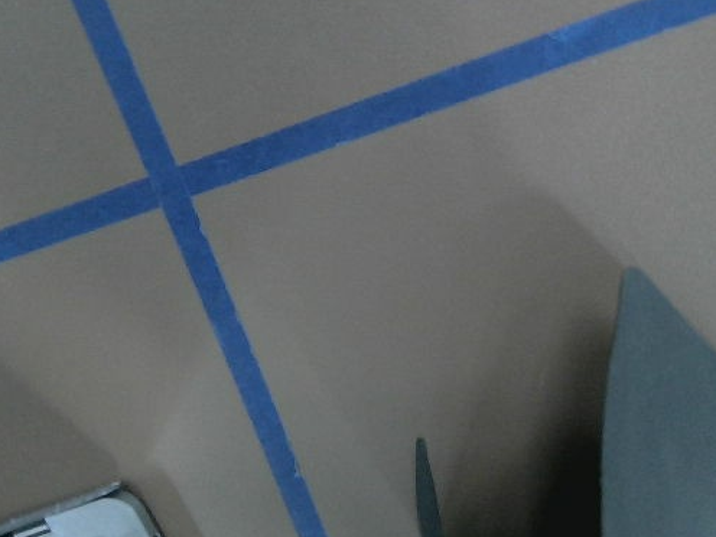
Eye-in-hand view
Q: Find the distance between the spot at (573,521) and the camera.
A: about 219 mm
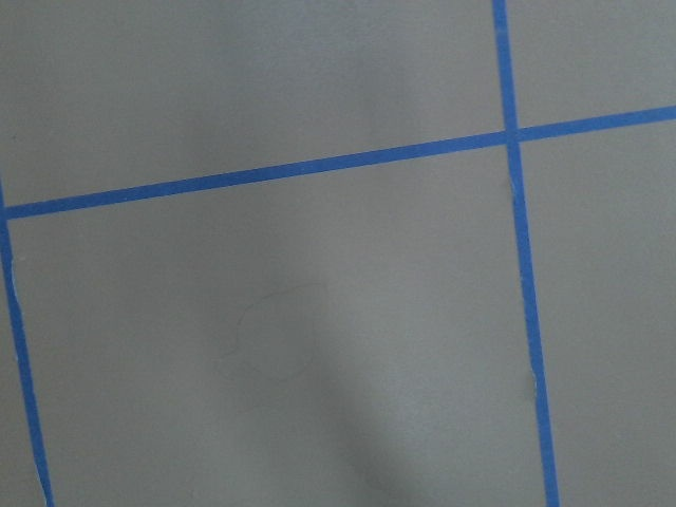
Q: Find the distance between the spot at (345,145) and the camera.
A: about 376 mm
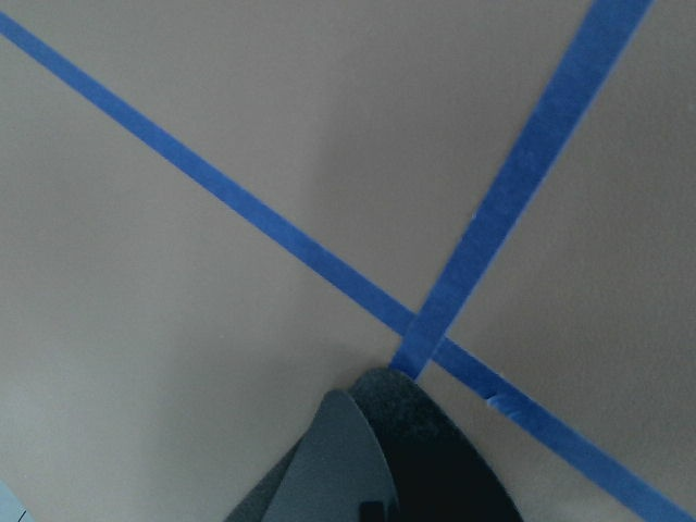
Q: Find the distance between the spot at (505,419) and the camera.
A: about 149 mm
